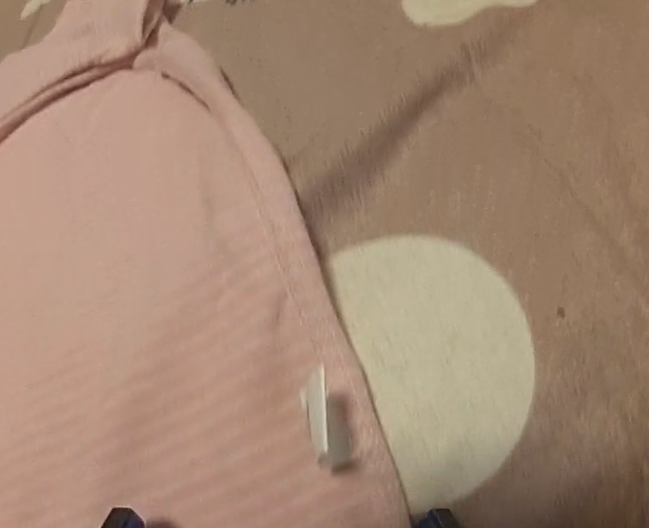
Please compute the straight-line distance between the surface at 562,27 and the surface at 579,362. Round it. Don't use digits.

fifteen centimetres

Depth estimate for the surface at 579,362, please. Round it. Don't use digits.

eleven centimetres

distance from camera to the surface at 379,479? Round it. Don't use digits.

eleven centimetres

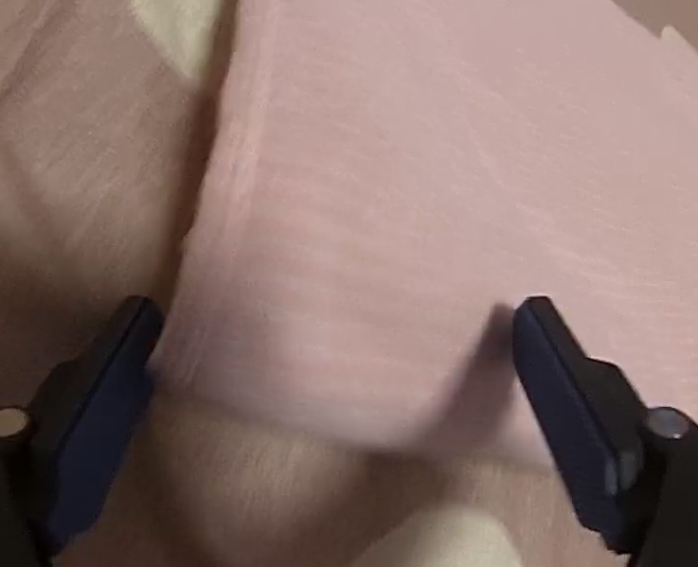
Please compute the straight-line distance between the surface at 58,3 and the surface at 386,217. Round it. Don't use digits.

ten centimetres

Depth estimate for the surface at 509,307, please. Round it. Don't use digits.

fifteen centimetres

distance from camera to the surface at 94,500? Round it. Don't use digits.

eight centimetres

